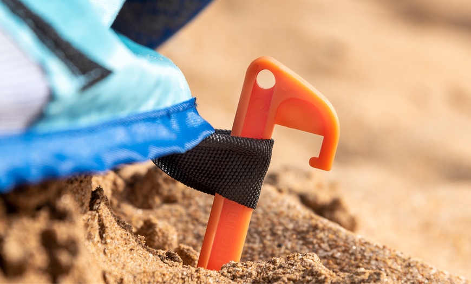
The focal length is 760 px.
Question: Need to know if the orange plastic tent stake is further from the camera than the spot at (x=13, y=66). (Y/N)
Answer: Y

Question: Compute the depth of the black webbing strap in camera coordinates. I need it in millimeters.
Answer: Around 278 mm

Question: camera to the spot at (x=84, y=130) distance pls
I need it in millimeters.
Answer: Around 230 mm

Question: What depth does the camera see the spot at (x=73, y=56) at in millimeters?
Answer: Around 236 mm

Question: Along the viewing direction, how far away is the spot at (x=307, y=118) in millimeters?
Answer: Around 280 mm

Question: How far apart are the black webbing strap at (x=222, y=166) and the orange plastic tent stake at (x=261, y=125) in real space, point to point in millimeters?
Answer: Around 22 mm

